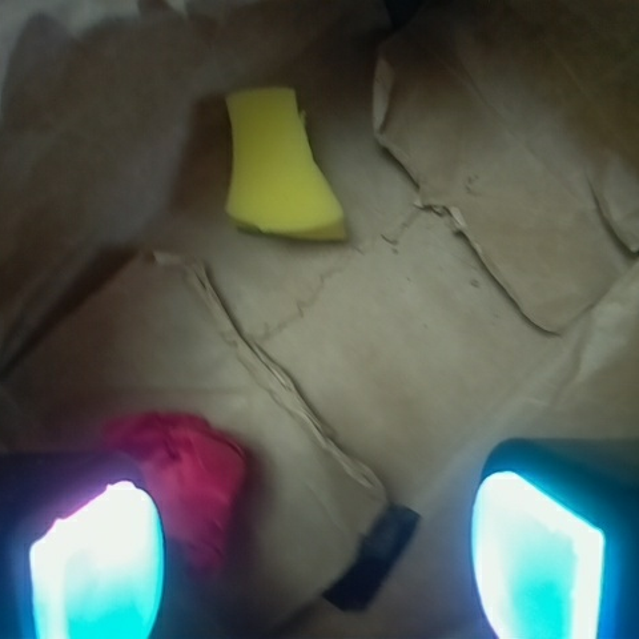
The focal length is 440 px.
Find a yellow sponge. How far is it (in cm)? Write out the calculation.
Position in the image: (278, 193)
Opposite edges: (286, 88), (286, 234)
Size in pixels = 234 − 88 = 146 px
Physical size ≈ 5.8 cm
Depth = focal length × physical size ÷ size in pixels = 440 × 5.8 ÷ 146 = 17.5 cm
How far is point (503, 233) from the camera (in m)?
0.208
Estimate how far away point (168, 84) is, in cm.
16.7
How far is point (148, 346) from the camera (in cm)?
20.0
